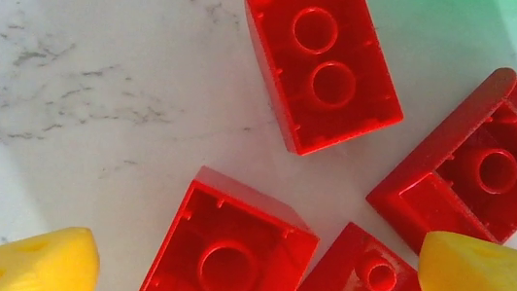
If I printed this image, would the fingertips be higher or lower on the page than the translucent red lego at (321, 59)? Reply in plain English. In the image, the fingertips appear lower than the translucent red lego at (321, 59).
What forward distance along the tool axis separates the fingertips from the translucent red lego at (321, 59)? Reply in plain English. That'd be 36 mm.
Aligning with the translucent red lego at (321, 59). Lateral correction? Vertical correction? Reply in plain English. Shift it 17 mm right and 37 mm up.
